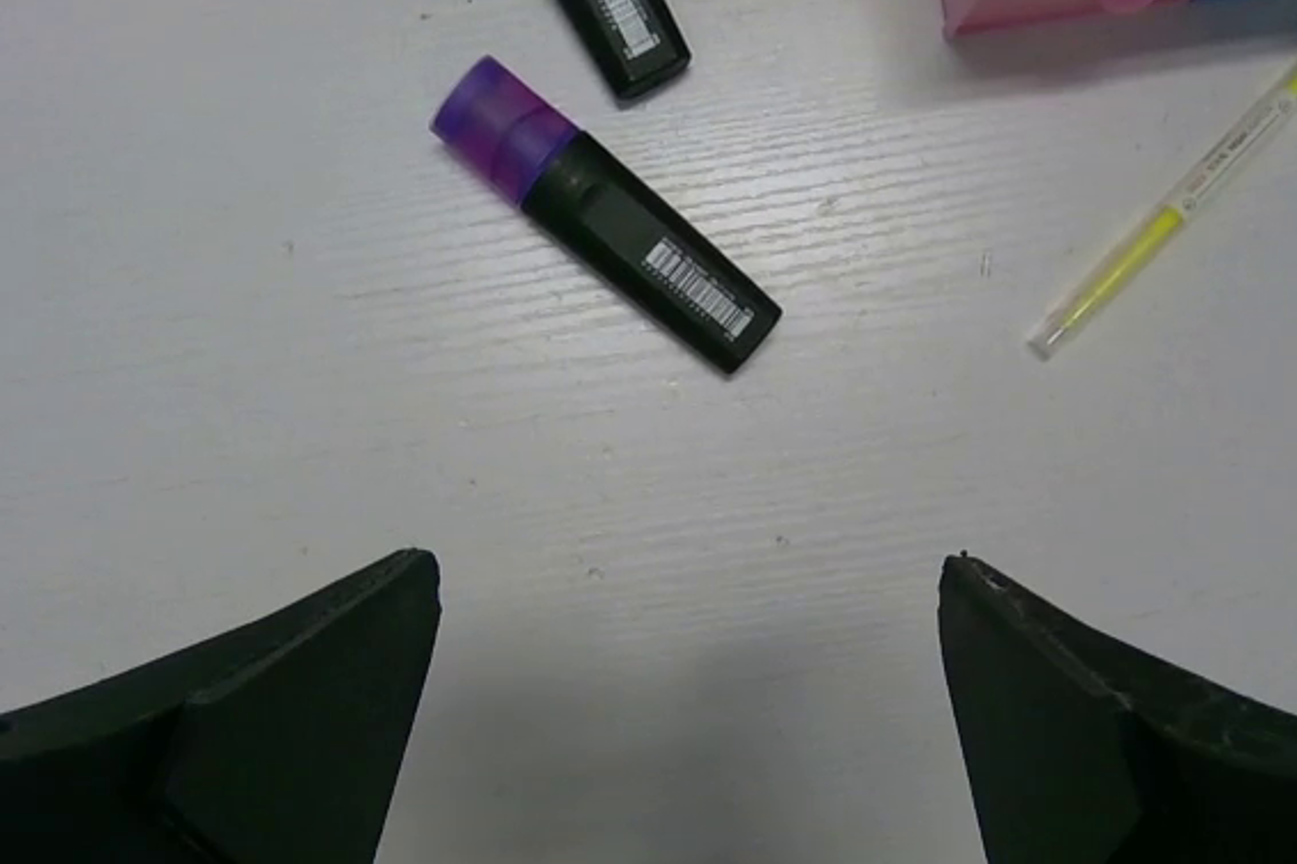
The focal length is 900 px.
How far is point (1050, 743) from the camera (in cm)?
9.8
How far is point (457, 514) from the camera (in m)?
0.252
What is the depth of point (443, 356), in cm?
25.1
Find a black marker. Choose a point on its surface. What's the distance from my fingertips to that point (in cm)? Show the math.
Where the fingertips would meet: pixel (683, 575), depth ≈ 14.9 cm
Black marker: pixel (546, 166), depth ≈ 23.5 cm
Forward = object depth - fingertip depth = 23.5 - 14.9 = 8.6 cm
Right of the fingertips ≈ -3.9 cm
Down from the fingertips ≈ -9.7 cm
Distance = √(forward² + right² + down²) = √(8.6² + (-3.9)² + (-9.7)²) = 13.5 cm
